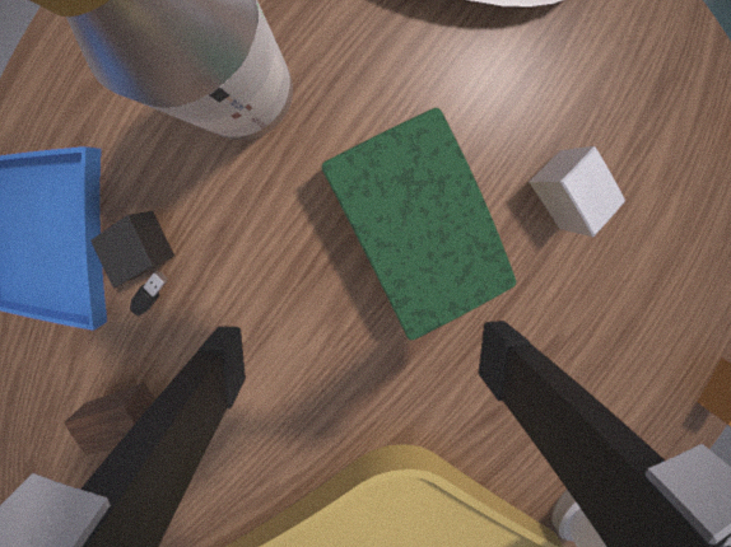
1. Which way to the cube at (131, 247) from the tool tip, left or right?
left
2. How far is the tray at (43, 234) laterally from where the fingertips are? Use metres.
left by 0.204 metres
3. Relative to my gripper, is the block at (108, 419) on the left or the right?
left
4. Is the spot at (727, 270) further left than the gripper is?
no
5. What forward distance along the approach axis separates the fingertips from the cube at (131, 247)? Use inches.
1.3 inches
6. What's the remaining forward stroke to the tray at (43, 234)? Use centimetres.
6.0 centimetres
